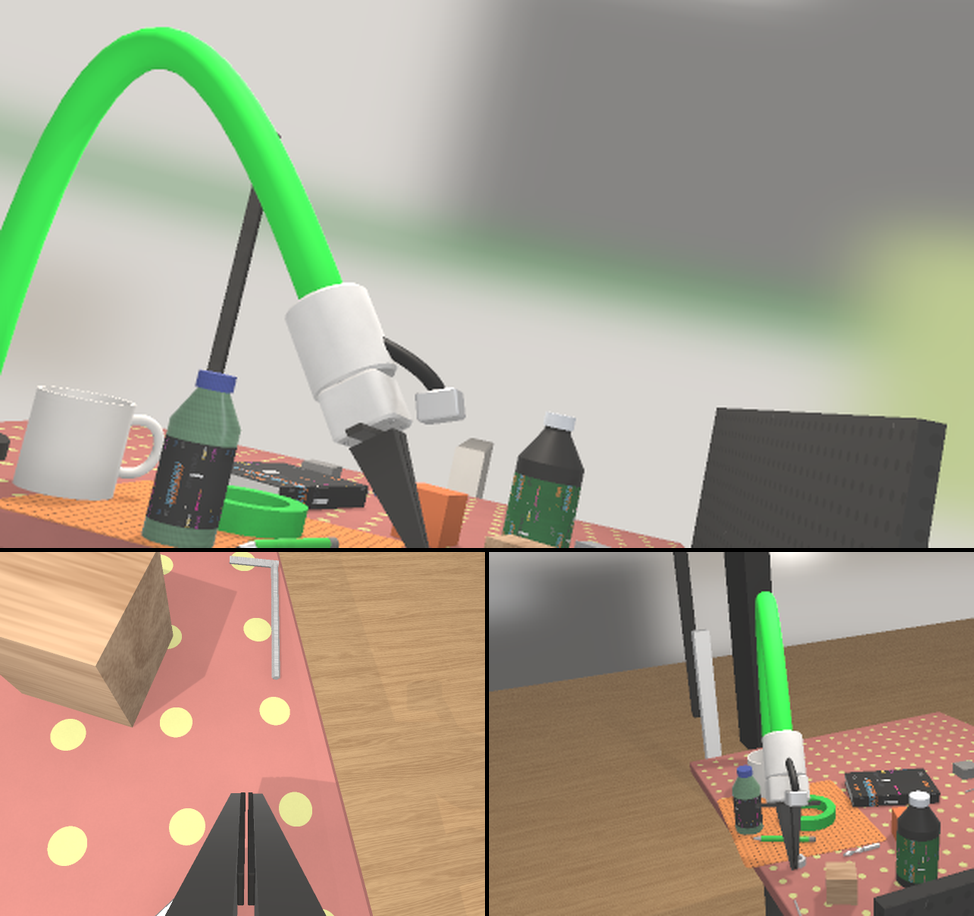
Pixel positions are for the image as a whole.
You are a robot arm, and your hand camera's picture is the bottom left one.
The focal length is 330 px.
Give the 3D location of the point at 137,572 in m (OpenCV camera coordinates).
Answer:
(-0.033, -0.050, 0.103)

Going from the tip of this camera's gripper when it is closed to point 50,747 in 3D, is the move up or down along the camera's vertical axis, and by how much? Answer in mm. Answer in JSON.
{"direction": "up", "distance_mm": 18}

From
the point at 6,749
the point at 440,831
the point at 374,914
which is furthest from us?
the point at 440,831

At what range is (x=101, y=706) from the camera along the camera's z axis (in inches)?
4.78

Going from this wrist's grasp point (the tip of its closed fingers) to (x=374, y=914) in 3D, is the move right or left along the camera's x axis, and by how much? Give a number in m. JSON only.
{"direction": "right", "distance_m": 0.287}

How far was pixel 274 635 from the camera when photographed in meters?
0.153

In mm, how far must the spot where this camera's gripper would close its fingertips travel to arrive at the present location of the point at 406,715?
912

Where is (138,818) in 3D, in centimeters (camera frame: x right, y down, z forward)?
(-3.9, 3.1, 12.3)

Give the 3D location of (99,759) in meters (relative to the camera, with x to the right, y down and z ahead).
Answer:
(-0.056, 0.010, 0.129)

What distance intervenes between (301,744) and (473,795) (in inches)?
36.01

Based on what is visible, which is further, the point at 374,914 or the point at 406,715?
the point at 406,715

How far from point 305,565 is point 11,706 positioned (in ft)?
3.599

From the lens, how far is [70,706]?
0.434ft

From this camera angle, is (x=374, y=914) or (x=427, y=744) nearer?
(x=374, y=914)

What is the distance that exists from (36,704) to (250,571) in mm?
118

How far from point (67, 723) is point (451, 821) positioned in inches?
36.40

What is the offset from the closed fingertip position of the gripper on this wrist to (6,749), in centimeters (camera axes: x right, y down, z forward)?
(-9.2, -1.7, 1.6)

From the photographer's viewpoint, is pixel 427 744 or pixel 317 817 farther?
pixel 427 744

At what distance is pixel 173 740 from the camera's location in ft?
0.442

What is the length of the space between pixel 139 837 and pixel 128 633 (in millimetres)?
72

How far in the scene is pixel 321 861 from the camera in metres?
0.124

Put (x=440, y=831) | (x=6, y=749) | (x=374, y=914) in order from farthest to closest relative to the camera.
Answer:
(x=440, y=831) → (x=374, y=914) → (x=6, y=749)

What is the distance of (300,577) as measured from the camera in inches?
40.68

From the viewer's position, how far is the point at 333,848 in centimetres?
12.6

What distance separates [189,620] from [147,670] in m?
0.039

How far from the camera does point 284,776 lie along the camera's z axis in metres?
0.134

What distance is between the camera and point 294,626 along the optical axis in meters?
0.160
